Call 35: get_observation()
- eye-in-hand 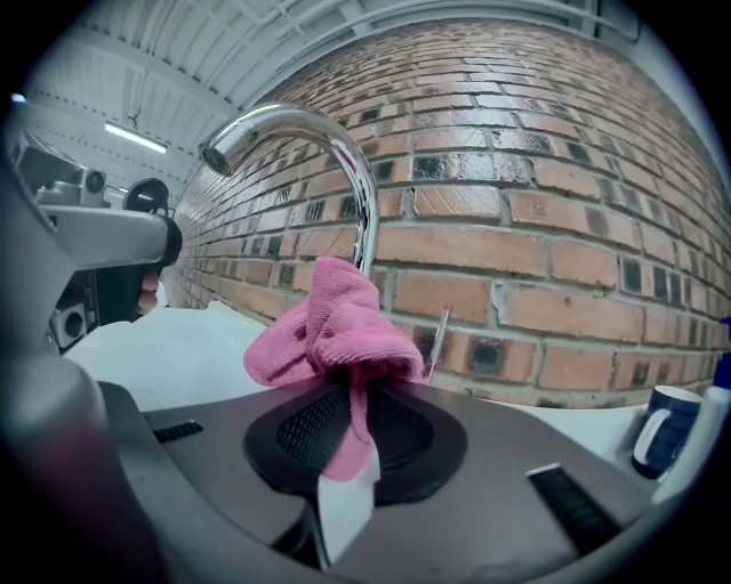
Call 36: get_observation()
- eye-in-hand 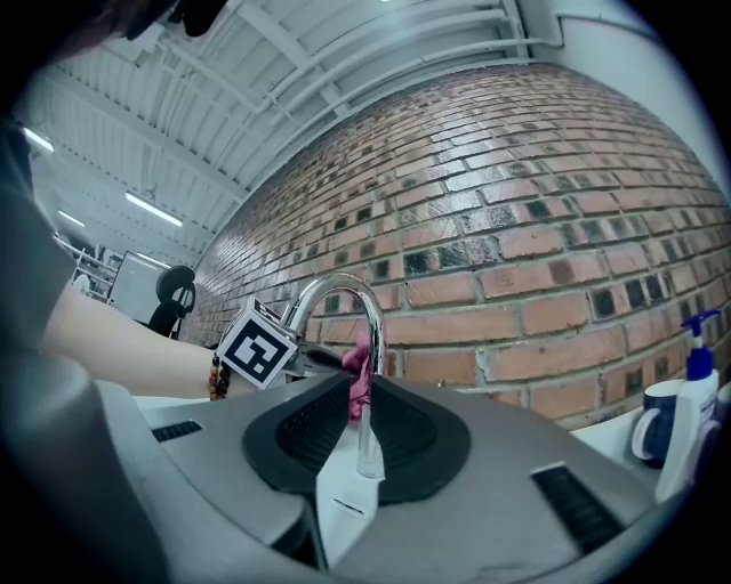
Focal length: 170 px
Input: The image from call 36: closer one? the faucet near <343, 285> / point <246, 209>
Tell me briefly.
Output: I'd say the faucet near <343, 285>.
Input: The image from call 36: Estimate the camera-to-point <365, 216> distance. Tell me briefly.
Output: 435 mm.
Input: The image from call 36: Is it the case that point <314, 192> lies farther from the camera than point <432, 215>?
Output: Yes
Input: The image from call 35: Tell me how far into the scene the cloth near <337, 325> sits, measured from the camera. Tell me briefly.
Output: Roughly 106 mm.
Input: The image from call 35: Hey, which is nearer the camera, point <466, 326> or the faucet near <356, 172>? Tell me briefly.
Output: The faucet near <356, 172>, it seems.
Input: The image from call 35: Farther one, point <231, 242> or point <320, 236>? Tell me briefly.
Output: Point <231, 242> is deeper.
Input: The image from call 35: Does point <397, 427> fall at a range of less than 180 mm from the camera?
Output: Yes
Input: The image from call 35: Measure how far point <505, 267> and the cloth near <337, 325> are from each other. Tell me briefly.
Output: I get 192 mm.
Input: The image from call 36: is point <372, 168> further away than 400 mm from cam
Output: Yes
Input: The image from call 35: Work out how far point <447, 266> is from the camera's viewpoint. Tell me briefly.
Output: Point <447, 266> sits about 192 mm away.
